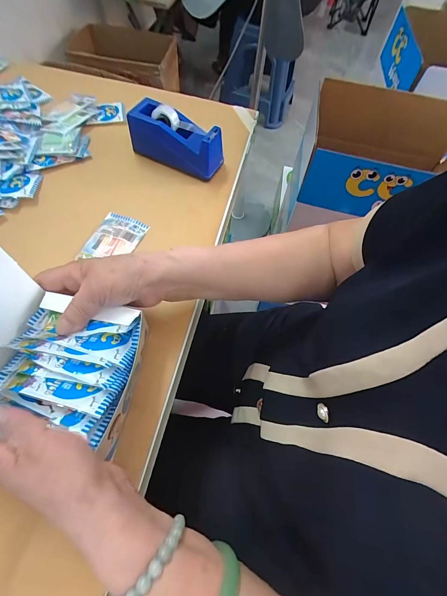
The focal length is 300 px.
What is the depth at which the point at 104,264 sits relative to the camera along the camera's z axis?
0.988 ft

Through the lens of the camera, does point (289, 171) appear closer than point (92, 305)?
No

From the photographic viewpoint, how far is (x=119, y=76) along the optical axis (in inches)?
44.74

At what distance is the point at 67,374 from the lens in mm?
262

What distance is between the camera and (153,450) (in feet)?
1.07

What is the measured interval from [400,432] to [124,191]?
471 millimetres

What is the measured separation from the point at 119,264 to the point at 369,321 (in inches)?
9.11

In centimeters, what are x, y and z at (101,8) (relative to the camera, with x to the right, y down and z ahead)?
(-54.7, -129.3, 134.6)

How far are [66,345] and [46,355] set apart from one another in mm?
18

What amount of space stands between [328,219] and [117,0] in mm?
1437

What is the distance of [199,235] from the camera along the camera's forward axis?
19.24 inches

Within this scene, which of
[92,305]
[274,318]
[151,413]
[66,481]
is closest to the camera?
[66,481]

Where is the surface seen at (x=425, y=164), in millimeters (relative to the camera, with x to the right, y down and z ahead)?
(448, -297, 668)

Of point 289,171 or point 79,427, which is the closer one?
point 79,427

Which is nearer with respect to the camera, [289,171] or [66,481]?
[66,481]

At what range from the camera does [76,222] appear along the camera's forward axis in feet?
1.51

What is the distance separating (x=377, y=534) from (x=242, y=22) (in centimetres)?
164.4

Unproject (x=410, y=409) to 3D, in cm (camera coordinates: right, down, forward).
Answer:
(12.2, 7.3, 19.7)

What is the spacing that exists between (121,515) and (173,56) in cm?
155.7

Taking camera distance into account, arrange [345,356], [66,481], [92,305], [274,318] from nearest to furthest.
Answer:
[66,481]
[345,356]
[92,305]
[274,318]

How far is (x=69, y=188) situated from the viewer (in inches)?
18.95

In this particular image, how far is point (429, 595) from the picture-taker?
6.01 inches

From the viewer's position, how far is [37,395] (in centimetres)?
25.0
